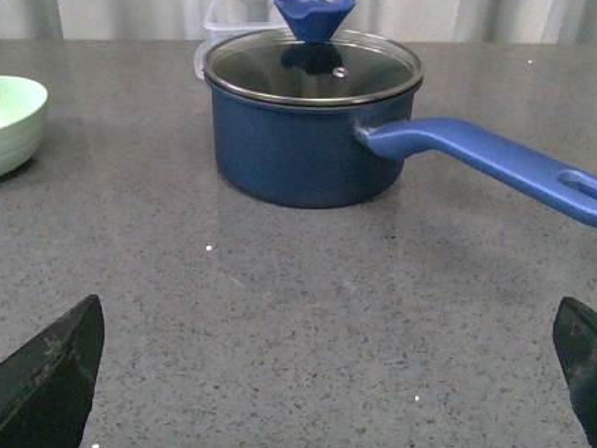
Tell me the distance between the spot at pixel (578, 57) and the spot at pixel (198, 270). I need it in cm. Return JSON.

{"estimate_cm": 62.3}

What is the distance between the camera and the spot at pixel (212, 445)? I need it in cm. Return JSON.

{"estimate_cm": 25.2}

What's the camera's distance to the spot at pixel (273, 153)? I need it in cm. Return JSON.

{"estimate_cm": 38.8}

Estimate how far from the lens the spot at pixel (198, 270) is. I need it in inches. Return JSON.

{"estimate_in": 13.8}

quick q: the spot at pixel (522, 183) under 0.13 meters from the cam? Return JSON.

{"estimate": false}

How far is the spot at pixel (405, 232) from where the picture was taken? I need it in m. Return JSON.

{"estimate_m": 0.390}

